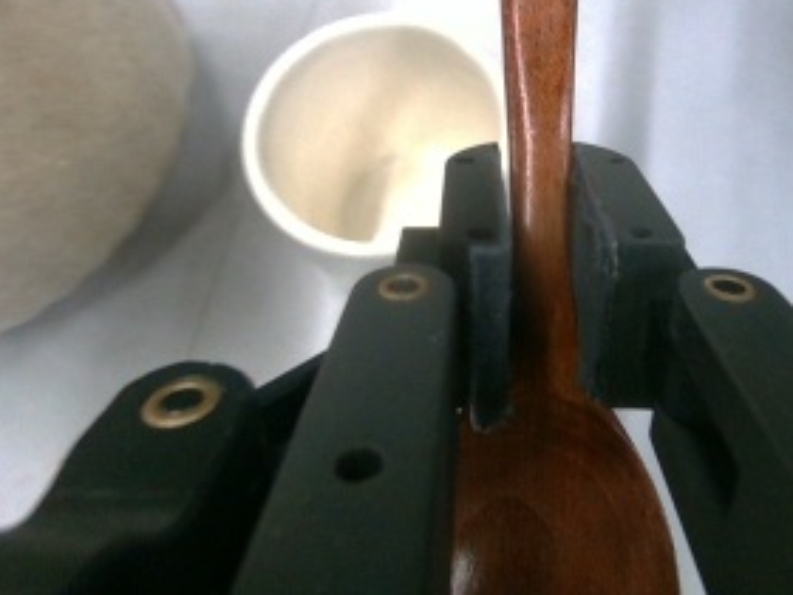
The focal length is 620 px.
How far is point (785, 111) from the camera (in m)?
0.219
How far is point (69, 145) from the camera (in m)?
0.151
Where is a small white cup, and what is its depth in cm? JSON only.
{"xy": [375, 97], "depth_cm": 17.5}
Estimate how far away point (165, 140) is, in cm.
18.8
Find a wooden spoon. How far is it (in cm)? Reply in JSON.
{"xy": [562, 531], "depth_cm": 9.4}
